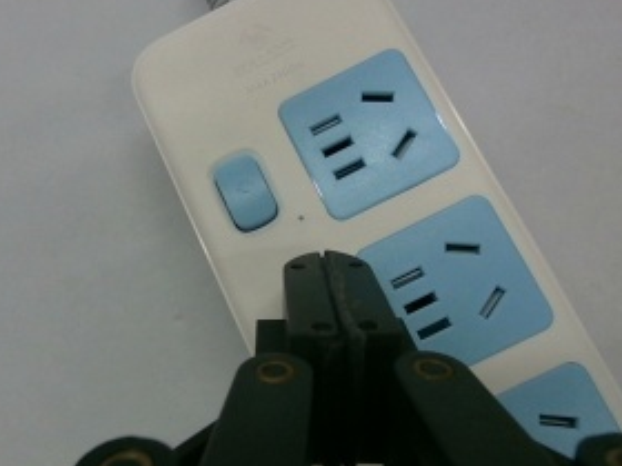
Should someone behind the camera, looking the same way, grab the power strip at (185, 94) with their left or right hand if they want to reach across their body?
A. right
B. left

A. right

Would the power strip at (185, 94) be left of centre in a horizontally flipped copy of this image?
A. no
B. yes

A. no

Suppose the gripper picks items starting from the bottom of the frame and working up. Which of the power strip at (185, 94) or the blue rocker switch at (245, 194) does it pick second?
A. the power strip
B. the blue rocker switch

A. the power strip

